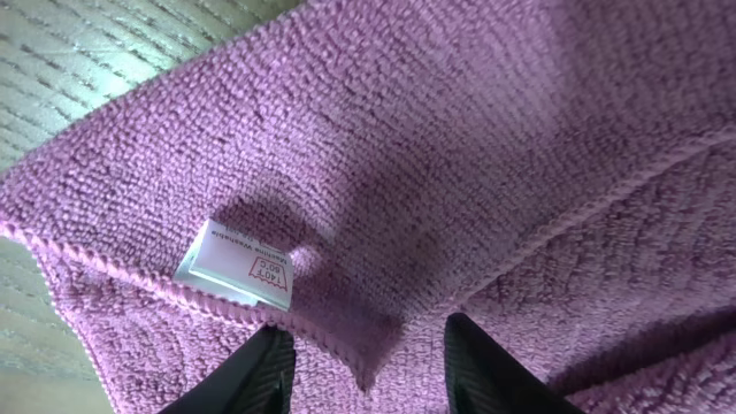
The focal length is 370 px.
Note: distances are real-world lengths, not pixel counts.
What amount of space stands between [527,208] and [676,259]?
4.6 centimetres

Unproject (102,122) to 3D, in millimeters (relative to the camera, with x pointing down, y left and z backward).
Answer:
(-18, 56, -79)

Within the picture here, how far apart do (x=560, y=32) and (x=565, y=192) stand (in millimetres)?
37

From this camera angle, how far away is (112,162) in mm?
82

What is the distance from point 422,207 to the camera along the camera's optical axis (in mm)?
91

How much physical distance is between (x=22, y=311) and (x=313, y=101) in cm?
10.4

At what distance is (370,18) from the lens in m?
0.072

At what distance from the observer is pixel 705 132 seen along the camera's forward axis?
3.31 inches

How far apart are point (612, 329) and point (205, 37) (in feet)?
0.446

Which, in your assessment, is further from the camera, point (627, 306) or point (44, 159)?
point (627, 306)

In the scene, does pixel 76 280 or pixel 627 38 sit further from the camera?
pixel 76 280

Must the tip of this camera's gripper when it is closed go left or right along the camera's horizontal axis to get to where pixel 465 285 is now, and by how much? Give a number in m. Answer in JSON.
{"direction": "right", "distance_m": 0.028}

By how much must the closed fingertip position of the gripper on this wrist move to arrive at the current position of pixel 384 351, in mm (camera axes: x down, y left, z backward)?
(9, -6, -18)

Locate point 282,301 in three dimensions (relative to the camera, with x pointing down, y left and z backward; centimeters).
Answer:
(2.3, 1.9, -8.7)

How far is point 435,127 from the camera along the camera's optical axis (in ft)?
0.269

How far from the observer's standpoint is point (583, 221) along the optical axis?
95 millimetres

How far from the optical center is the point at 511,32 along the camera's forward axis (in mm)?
73

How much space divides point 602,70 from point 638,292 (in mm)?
65

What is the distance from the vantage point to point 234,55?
7.3 cm

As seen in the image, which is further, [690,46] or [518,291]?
[518,291]

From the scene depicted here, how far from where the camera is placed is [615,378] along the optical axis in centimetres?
12.4

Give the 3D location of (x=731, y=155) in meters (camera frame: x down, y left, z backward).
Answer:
(-0.012, -0.086, -0.087)

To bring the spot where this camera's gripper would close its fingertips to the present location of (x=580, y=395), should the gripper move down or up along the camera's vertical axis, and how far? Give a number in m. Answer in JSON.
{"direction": "down", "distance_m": 0.030}

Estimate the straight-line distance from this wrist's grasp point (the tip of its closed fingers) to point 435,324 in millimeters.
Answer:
26

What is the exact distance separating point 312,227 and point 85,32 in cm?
6.1
